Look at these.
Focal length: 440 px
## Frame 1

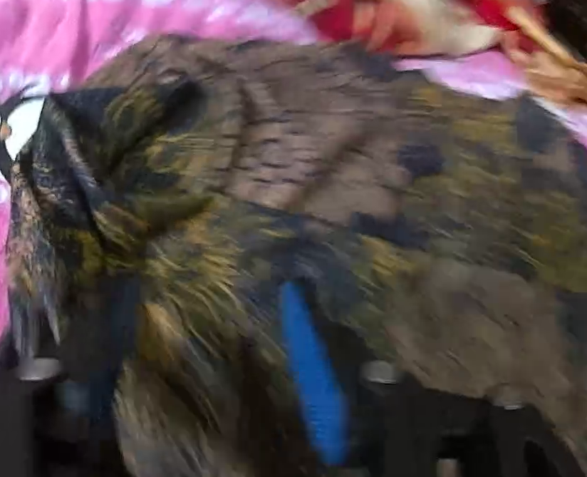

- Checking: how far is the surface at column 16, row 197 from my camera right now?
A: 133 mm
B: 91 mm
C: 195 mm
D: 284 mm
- A
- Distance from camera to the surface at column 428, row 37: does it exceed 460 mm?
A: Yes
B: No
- B
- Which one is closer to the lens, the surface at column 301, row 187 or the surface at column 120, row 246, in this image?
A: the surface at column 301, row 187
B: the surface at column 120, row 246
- B
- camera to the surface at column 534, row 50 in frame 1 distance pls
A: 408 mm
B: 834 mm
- A
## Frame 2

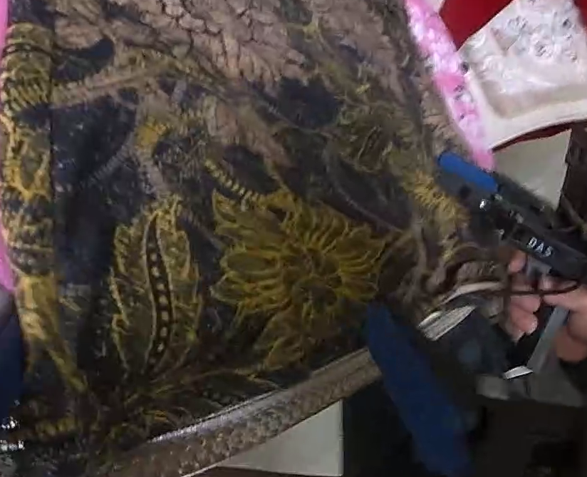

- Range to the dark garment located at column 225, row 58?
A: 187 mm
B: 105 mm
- A
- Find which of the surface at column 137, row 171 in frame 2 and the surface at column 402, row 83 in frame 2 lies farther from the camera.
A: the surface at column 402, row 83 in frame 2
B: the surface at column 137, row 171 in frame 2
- A
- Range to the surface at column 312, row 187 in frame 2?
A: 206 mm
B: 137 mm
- A
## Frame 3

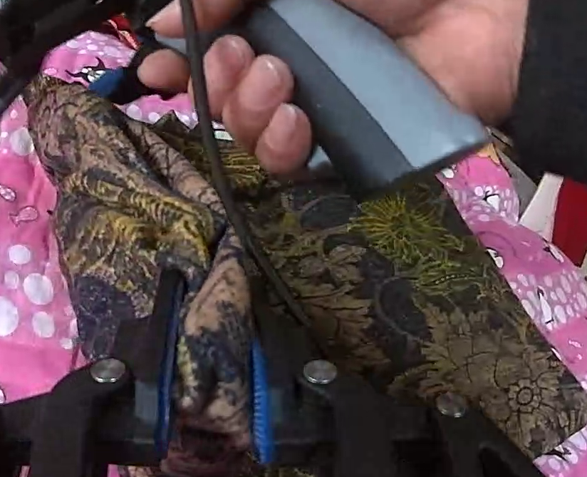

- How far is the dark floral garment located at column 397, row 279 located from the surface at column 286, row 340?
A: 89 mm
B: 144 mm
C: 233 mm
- C
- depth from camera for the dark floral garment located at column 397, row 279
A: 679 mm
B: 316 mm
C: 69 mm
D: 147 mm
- B
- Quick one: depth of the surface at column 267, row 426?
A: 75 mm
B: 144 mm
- A
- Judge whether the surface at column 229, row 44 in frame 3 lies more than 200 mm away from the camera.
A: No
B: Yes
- A
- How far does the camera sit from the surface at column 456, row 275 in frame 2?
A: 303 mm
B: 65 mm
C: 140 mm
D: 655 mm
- A
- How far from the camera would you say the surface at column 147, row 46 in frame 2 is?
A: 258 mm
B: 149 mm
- B
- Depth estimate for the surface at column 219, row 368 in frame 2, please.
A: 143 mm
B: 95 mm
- A
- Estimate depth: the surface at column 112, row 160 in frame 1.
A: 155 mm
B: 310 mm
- A
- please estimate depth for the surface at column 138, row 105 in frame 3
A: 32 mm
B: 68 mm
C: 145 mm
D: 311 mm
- D
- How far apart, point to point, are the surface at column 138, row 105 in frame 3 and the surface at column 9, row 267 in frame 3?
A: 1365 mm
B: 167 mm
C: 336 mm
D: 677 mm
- B
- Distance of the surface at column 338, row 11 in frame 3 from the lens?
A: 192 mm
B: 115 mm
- B
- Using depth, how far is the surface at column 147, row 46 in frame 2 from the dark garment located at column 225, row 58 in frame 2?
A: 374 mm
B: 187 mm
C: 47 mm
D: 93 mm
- C
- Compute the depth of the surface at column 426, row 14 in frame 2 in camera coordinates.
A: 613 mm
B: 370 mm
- A
